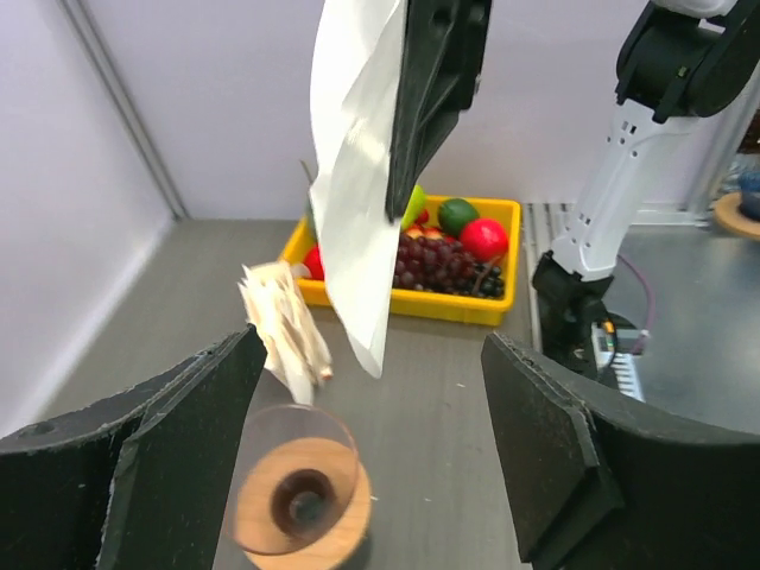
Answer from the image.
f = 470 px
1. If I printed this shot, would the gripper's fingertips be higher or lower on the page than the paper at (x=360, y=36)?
lower
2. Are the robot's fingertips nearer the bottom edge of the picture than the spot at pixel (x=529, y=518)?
no
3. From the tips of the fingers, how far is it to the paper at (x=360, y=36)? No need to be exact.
10 centimeters
